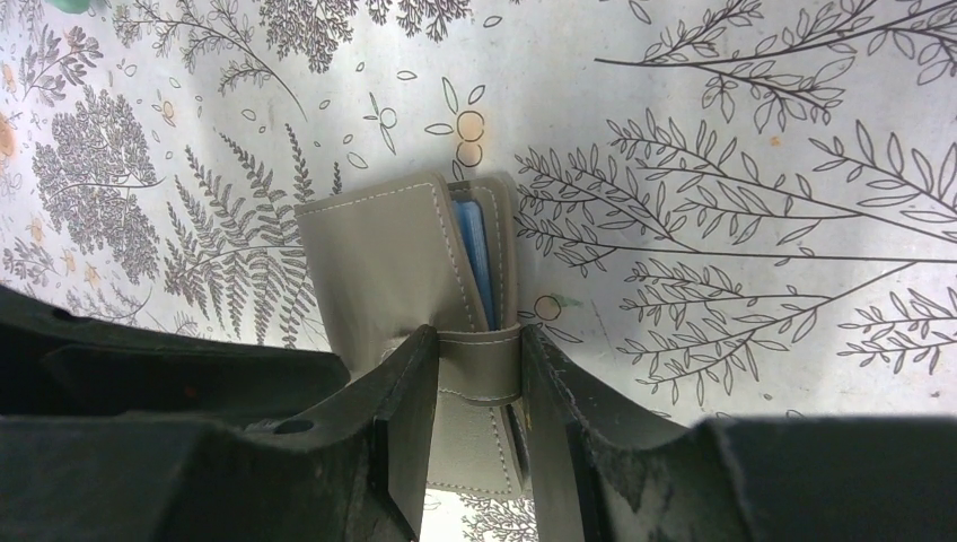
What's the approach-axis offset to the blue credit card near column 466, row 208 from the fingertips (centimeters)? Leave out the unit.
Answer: 2.1
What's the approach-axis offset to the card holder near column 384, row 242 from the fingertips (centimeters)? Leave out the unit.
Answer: 2.2
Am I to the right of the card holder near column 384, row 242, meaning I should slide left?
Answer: yes
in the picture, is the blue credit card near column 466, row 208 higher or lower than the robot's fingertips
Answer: higher
